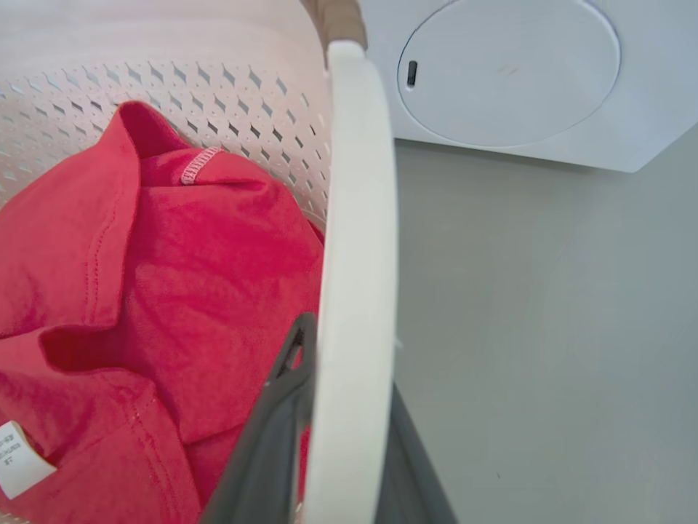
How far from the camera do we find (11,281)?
15.8cm

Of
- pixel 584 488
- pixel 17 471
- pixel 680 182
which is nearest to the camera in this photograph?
pixel 17 471

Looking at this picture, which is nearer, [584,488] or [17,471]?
[17,471]

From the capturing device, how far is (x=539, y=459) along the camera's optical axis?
7.50 inches

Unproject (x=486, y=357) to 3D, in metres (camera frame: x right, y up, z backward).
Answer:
(0.081, -0.056, -0.211)

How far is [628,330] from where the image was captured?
0.664 ft

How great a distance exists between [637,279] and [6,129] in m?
0.37

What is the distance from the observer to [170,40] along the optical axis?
0.529ft

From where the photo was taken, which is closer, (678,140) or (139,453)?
(139,453)

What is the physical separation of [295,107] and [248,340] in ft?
0.35

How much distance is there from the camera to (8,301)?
0.506 feet

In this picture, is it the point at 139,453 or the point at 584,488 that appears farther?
the point at 584,488

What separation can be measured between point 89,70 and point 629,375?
1.069 feet

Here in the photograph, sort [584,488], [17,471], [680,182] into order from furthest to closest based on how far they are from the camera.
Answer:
[680,182]
[584,488]
[17,471]

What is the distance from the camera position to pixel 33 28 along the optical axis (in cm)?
15.9

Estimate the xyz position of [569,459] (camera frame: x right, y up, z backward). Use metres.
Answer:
(0.119, -0.106, -0.188)

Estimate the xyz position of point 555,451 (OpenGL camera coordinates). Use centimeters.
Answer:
(11.2, -10.3, -19.0)

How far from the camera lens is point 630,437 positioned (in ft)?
0.61

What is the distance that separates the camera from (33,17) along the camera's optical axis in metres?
0.16

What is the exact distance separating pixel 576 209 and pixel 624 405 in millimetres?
114

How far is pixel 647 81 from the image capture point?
0.21 metres

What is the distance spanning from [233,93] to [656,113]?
244mm

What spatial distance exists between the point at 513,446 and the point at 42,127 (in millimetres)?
322
